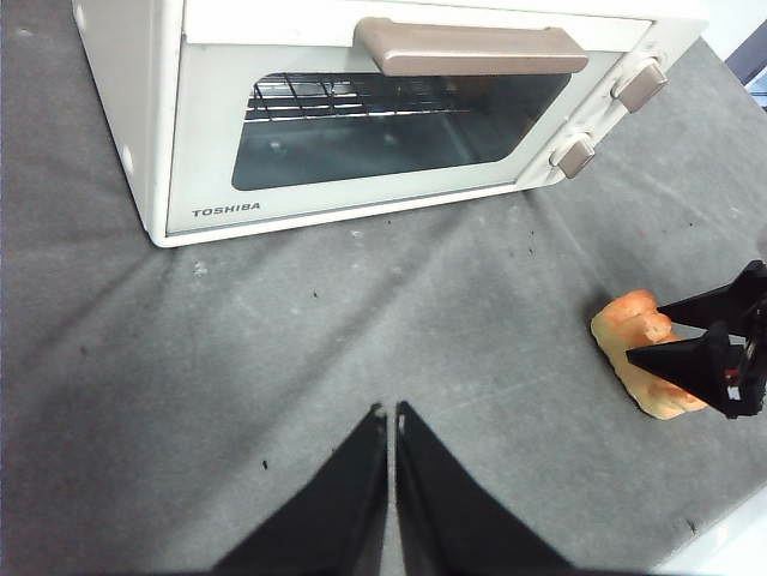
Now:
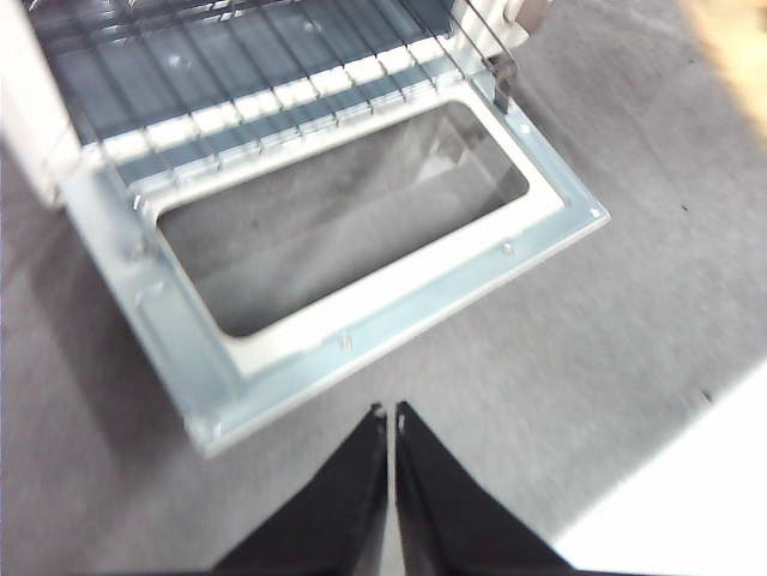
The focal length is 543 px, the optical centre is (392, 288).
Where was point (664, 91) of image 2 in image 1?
[667, 245]
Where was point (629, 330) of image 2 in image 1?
[627, 451]
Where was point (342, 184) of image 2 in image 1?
[394, 274]
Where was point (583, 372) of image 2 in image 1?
[584, 482]
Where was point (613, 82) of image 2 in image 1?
[625, 229]
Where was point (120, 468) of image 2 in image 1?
[167, 499]
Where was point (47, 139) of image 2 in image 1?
[180, 194]
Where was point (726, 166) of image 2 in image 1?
hidden
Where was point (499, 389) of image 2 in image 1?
[510, 485]
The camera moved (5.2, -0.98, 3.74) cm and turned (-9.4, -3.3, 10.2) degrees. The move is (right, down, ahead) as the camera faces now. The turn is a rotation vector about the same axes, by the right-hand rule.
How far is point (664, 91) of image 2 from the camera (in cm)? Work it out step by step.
Same point in image 1: (667, 245)
Lens distortion: small
Without the rotation = (667, 245) rotated by (9.4, 3.3, -10.2) degrees = (697, 96)
Disparity in x = 697 - 664 = 33 px
Pixels from centre = 697 - 392 = 305 px
Depth = (focal length × move right - pixels from centre × move ahead) / disparity = (543 × 5.2 - 305 × 3.74) / 33 = (2823.6 - 1140.7) / 33 = 1682.9 / 33 = 51.0 cm
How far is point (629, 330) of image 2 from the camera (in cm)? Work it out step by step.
Same point in image 1: (627, 451)
Lens distortion: small
Without the rotation = (627, 451) rotated by (9.4, 3.3, -10.2) degrees = (675, 315)
Disparity in x = 675 - 629 = 46 px
Pixels from centre = 675 - 392 = 283 px
Depth = (focal length × move right - pixels from centre × move ahead) / disparity = (543 × 5.2 - 283 × 3.74) / 46 = (2823.6 - 1058.42) / 46 = 1765.18 / 46 = 38.4 cm
